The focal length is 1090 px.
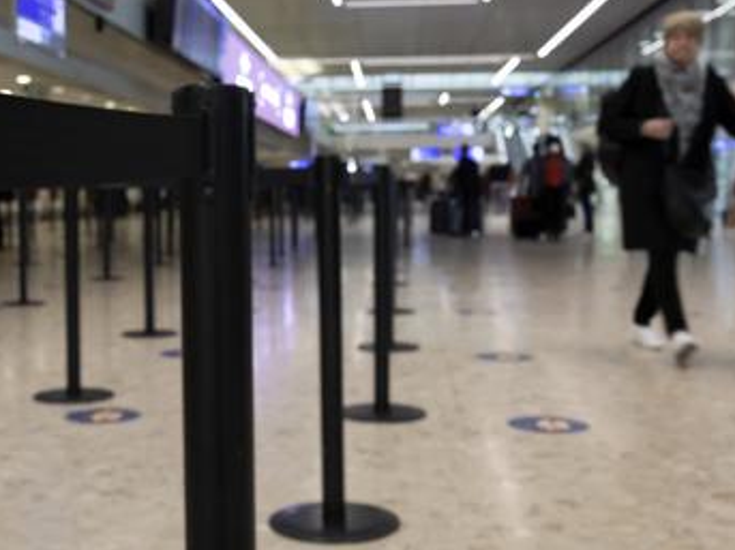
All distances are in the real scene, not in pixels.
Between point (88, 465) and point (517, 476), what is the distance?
115 cm

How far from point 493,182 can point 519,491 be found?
2380 cm

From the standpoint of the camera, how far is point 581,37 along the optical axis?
83.0 feet

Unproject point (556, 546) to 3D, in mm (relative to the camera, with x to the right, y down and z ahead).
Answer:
(395, 574, 2364)

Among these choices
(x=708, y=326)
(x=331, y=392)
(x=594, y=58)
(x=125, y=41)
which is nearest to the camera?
(x=331, y=392)

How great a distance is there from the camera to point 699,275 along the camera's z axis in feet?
31.4

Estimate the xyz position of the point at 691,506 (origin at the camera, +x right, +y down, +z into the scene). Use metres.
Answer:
(0.76, 0.55, 2.67)

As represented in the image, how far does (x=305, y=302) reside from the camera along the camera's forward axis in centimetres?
728

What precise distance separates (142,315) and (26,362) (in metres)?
1.80

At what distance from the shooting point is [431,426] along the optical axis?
349 centimetres

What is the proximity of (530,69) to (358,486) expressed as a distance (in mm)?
29797

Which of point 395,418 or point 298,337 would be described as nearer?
point 395,418

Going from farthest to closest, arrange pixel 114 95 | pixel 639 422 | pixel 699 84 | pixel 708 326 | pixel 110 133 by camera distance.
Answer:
1. pixel 114 95
2. pixel 708 326
3. pixel 699 84
4. pixel 639 422
5. pixel 110 133

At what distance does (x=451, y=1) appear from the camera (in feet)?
63.4

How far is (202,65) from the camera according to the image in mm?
15207

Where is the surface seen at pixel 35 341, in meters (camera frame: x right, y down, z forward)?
(-1.67, 0.34, 5.37)

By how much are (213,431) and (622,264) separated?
10056 mm

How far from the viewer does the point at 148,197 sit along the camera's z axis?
6.75 meters

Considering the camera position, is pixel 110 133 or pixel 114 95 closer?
pixel 110 133

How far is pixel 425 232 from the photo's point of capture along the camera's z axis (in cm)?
1998

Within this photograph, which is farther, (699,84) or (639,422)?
(699,84)

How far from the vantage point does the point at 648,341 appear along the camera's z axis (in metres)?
5.14

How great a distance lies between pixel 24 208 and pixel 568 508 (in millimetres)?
4099
